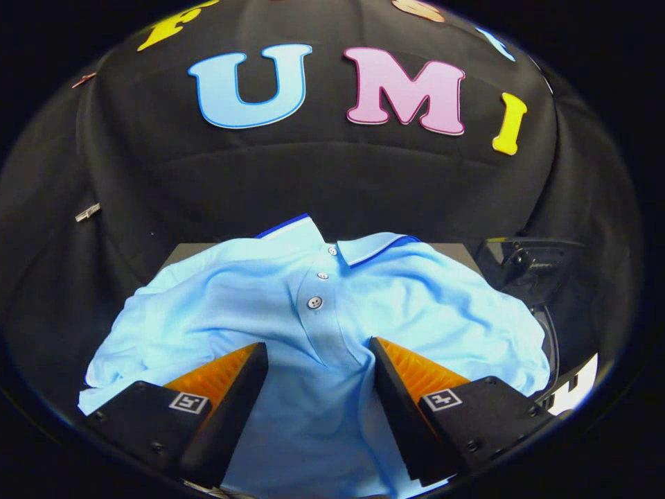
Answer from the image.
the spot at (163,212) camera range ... 0.580 m.
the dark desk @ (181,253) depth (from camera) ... 0.243 m.
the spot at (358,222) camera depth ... 0.737 m.
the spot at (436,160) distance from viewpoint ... 0.601 m.
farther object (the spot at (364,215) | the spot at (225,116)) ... The spot at (364,215).
